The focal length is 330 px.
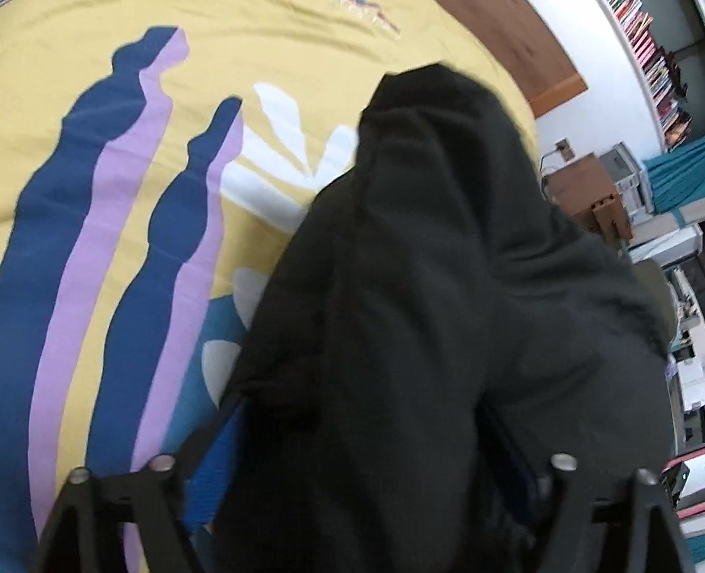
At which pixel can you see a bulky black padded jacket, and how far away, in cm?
(420, 296), 7.7 cm

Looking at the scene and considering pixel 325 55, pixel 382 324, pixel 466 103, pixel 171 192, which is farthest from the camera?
pixel 325 55

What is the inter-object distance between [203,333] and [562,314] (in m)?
0.157

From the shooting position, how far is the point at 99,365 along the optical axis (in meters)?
0.102

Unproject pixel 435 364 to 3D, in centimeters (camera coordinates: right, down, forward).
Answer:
(2.0, 1.8, 7.4)

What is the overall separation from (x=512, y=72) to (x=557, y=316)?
1.659 meters

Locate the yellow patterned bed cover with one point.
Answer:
[77, 111]

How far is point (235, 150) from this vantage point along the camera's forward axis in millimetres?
192

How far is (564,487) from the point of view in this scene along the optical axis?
5.1cm

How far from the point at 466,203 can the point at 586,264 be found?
96 millimetres

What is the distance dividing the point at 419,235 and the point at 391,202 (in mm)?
15

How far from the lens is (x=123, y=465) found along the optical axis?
9.0 centimetres

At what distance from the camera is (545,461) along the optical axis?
0.203 feet

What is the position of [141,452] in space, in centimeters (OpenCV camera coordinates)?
(-8.5, 6.4, 9.7)

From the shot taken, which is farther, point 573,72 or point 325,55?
point 573,72

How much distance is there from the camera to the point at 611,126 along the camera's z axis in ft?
4.187

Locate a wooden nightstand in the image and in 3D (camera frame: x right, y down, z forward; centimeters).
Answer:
(589,190), at (133.5, -57.2, 143.1)

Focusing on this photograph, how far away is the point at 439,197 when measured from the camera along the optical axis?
0.092 metres

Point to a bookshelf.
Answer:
[641, 32]

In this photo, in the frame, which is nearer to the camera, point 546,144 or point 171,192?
point 171,192

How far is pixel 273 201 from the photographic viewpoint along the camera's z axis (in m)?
0.195
